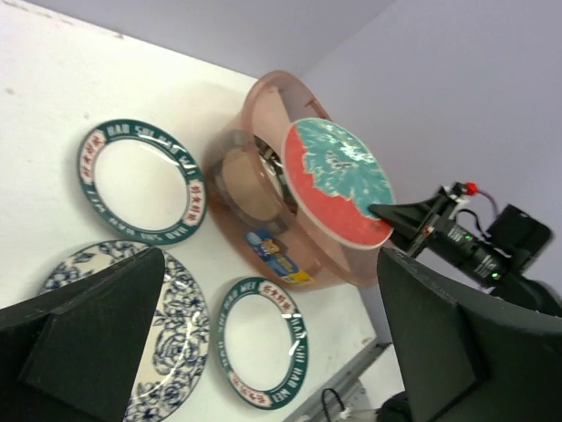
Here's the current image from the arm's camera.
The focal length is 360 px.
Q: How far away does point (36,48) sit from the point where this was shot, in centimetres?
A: 49.0 cm.
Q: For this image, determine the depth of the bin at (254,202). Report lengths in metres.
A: 0.535 m.
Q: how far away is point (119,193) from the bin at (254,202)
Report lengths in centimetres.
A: 18.7 cm.
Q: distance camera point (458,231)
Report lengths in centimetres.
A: 50.3 cm.
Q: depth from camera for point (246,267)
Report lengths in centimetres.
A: 61.5 cm.
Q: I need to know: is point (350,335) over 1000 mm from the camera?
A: No.
